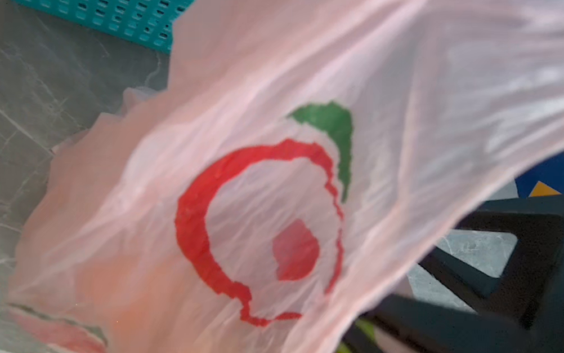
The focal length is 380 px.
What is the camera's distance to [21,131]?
243mm

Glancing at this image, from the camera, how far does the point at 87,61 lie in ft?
0.918

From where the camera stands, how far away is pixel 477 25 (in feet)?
0.187

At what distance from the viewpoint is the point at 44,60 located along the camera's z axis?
0.263 m

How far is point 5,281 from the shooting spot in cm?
21.4

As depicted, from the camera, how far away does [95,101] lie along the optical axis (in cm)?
27.5

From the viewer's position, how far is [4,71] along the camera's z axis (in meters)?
0.248
